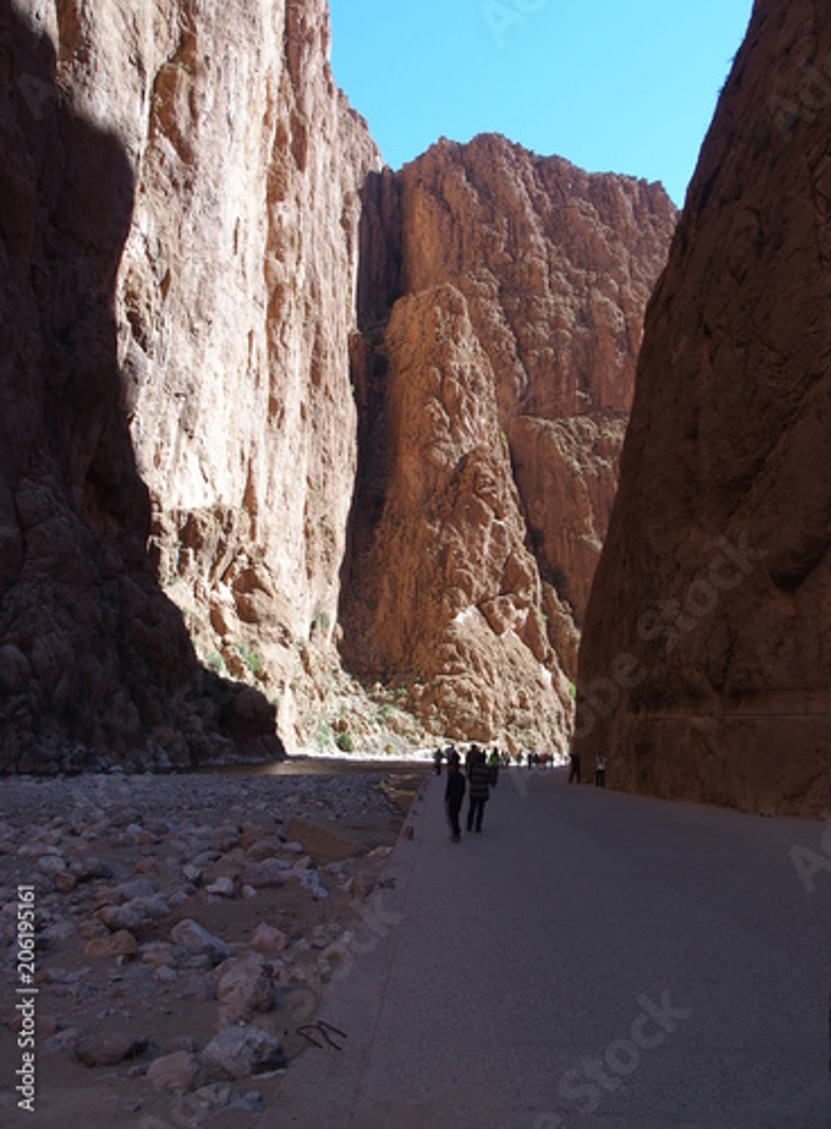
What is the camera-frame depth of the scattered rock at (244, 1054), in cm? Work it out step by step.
Opposite edges: (202, 1059), (280, 1042)
True span across the view ≈ 32.6 cm
Span in pixels = √((280 − 202)² + (1059 − 1042)²) = 80 px
Focal length ≈ 870 px
Depth = focal length × true span / span in pixels = 870 × 32.6 / 80 = 354.5 cm
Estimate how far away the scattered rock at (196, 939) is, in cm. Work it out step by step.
Opposite edges: (175, 925), (223, 961)
True span across the view ≈ 36.6 cm
Span in pixels = √((223 − 175)² + (961 − 925)²) = 60 px
Depth = focal length × true span / span in pixels = 870 × 36.6 / 60 = 530.7 cm
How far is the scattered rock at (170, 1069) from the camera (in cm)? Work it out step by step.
Opposite edges: (146, 1071), (199, 1071)
True span across the view ≈ 20.7 cm
Span in pixels = 199 − 146 = 53 px
Depth = focal length × true span / span in pixels = 870 × 20.7 / 53 = 339.8 cm
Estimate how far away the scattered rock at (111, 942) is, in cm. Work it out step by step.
Opposite edges: (84, 949), (137, 944)
True span across the view ≈ 31.6 cm
Span in pixels = √((137 − 84)² + (949 − 944)²) = 53 px
Depth = focal length × true span / span in pixels = 870 × 31.6 / 53 = 518.7 cm
